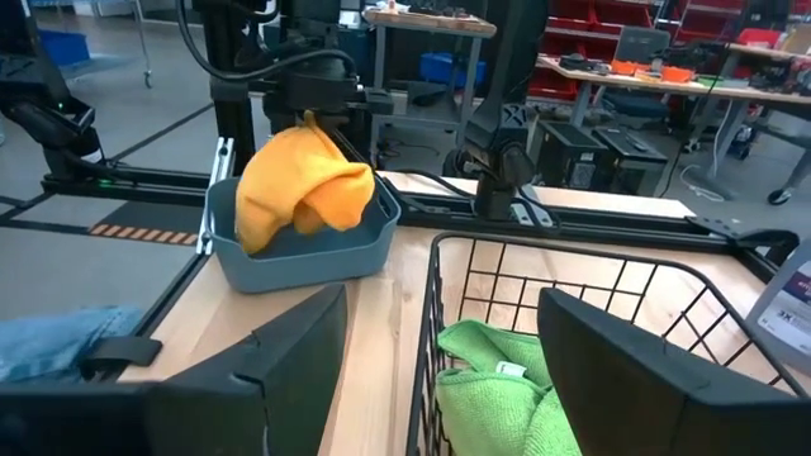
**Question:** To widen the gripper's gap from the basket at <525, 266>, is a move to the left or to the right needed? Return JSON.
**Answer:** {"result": "left"}

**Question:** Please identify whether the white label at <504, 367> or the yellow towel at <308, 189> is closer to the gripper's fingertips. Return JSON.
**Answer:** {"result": "white label"}

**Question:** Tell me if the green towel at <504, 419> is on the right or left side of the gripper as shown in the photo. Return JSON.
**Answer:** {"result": "right"}

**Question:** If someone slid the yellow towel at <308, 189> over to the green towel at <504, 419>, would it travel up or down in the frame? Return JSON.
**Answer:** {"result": "down"}

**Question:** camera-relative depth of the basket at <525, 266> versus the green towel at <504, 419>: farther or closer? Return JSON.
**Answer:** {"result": "farther"}

